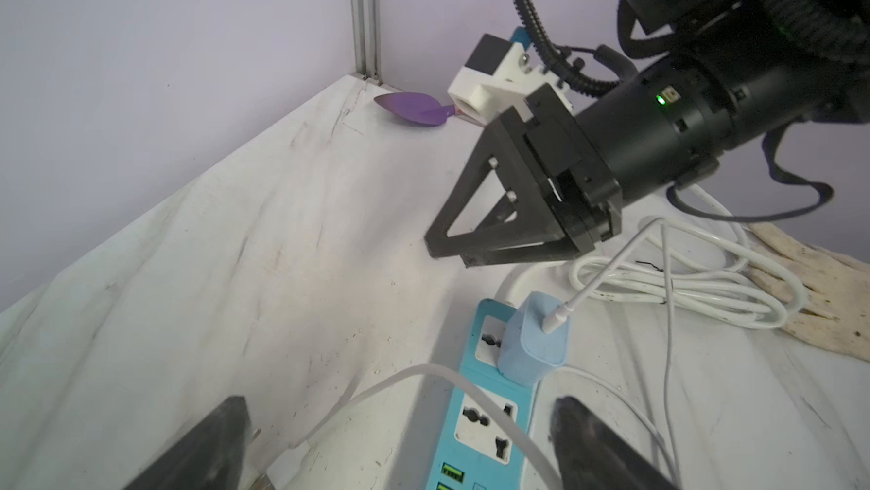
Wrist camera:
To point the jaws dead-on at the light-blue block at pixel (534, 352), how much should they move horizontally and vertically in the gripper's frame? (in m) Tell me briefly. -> You'd move 0.076 metres right and 0.063 metres down.
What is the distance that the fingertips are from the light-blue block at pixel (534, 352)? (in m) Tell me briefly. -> Distance is 0.129 metres.
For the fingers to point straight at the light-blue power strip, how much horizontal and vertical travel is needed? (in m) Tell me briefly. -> Translate 0.040 metres right and 0.132 metres down.
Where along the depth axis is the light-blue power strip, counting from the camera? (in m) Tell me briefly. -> I'd estimate 0.199 metres.
